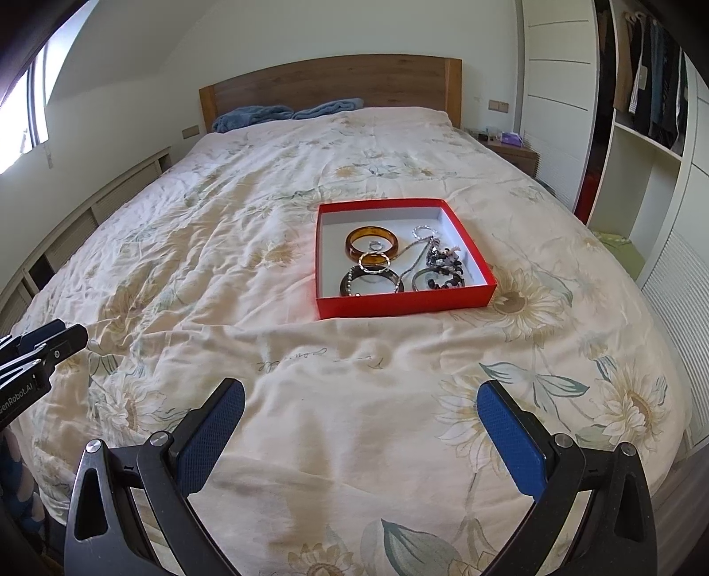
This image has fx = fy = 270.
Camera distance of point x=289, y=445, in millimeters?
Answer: 194 mm.
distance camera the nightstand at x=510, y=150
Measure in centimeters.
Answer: 137 cm.
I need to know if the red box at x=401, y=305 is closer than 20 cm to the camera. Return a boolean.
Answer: False
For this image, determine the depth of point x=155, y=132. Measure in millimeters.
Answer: 1405 mm.
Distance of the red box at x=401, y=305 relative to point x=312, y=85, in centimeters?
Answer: 184 cm.
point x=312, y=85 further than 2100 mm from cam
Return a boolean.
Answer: False
